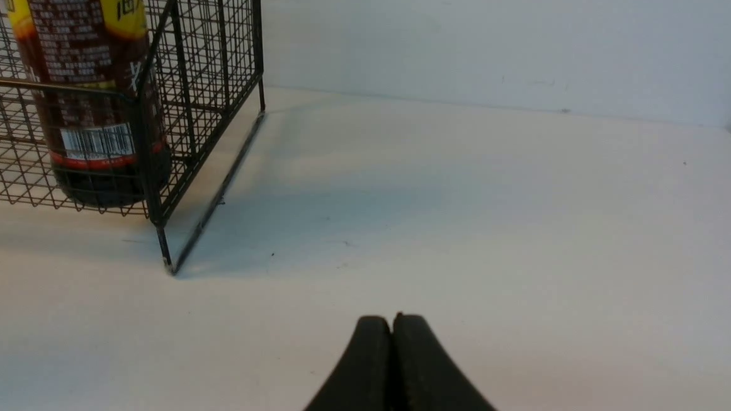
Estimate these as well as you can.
> How far is the spot at [707, 299] from where the picture was taken (cm)? Roughly is fine. Format: JSON
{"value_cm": 34}
> How far is the spot at [616, 400] from where the picture was taken (cm)? Roughly is fine. Format: JSON
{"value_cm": 28}
> For the log: distance between the spot at [630, 207] and the spot at [670, 333] (cm)? Roughly is fine. Format: JSON
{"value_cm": 13}
> Report the depth value at the spot at [653, 168]. Use cm. Roughly is fine. Format: JSON
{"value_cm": 47}
